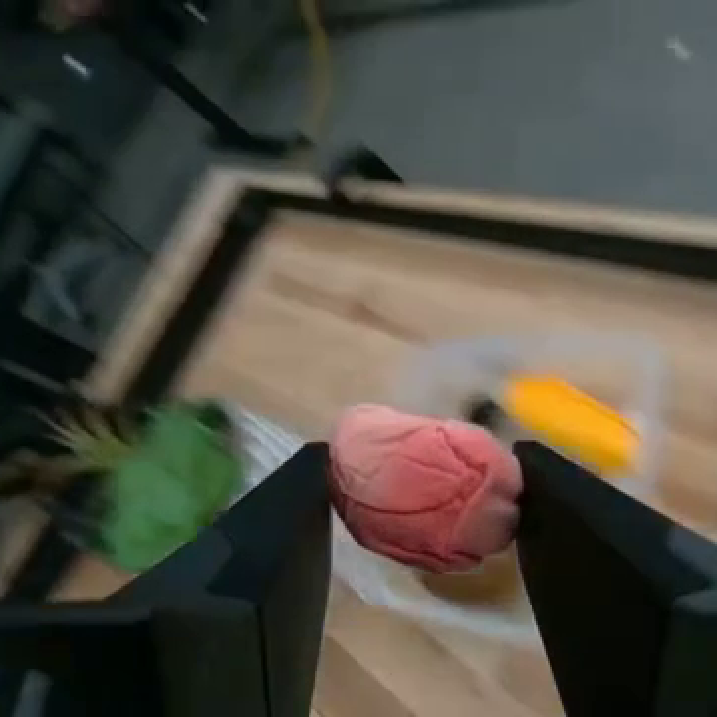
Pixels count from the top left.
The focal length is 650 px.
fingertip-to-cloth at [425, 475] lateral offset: 0.002 metres left.
